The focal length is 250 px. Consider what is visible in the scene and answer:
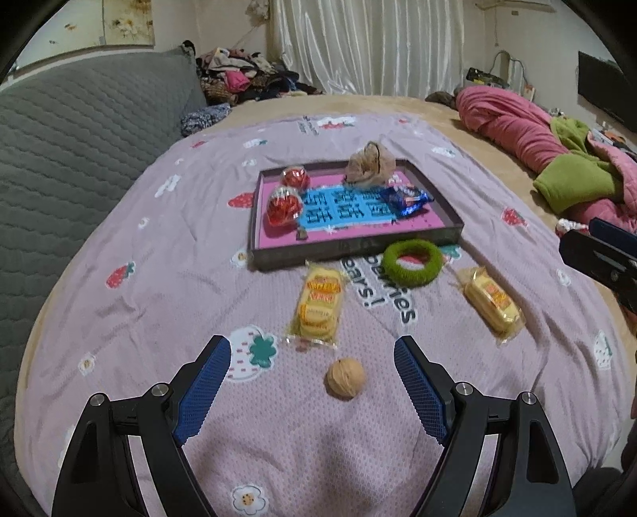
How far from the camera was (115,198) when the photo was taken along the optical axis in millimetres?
547

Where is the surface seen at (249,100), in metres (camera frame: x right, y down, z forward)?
(-0.466, -1.233, 1.412)

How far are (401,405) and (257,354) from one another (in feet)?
0.473

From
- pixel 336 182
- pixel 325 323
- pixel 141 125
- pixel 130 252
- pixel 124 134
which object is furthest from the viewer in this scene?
pixel 141 125

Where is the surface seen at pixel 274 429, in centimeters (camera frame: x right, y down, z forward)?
(-3.5, 13.4, 17.8)

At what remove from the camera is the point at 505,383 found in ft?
0.566

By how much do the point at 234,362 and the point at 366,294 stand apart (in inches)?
6.35

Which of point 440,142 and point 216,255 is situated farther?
point 440,142

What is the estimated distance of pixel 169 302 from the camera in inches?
10.84

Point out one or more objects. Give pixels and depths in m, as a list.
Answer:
- lilac printed bedspread [159, 302]: 0.274 m

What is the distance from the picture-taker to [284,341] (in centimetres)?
24.0

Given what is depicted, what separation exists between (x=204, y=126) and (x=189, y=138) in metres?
0.284

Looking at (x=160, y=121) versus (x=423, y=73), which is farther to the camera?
(x=423, y=73)

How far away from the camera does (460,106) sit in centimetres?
72.4

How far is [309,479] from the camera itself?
0.468 ft

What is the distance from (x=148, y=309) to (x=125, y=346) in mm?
61

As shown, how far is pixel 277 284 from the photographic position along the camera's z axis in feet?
0.977

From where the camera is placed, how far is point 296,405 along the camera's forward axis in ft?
0.636
